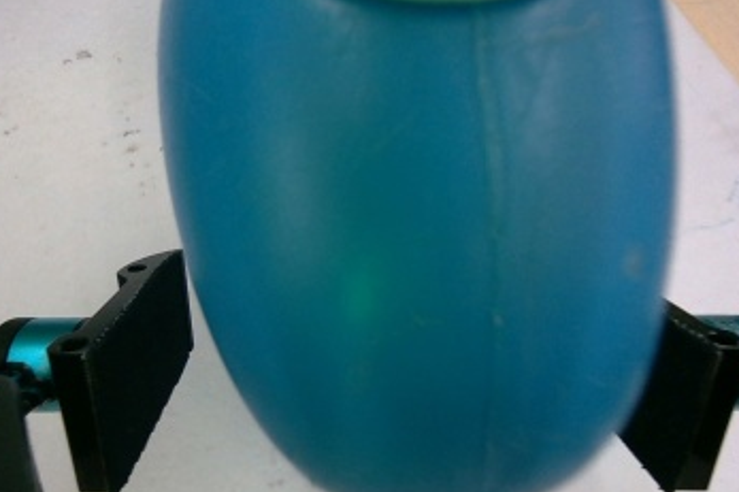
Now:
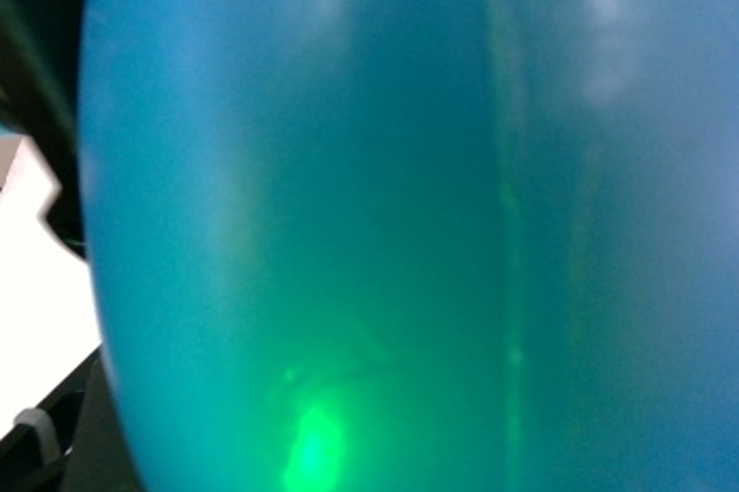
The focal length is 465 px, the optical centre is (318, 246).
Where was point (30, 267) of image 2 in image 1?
out of view
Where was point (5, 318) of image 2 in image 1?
out of view
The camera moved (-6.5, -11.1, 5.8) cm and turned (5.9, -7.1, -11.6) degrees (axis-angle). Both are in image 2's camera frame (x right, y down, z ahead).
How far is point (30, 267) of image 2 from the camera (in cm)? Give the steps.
In image 1: out of view, so can't triangulate
Estimated depth ≈ 23.1 cm
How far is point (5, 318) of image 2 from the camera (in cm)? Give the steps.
In image 1: out of view, so can't triangulate
Estimated depth ≈ 21.8 cm
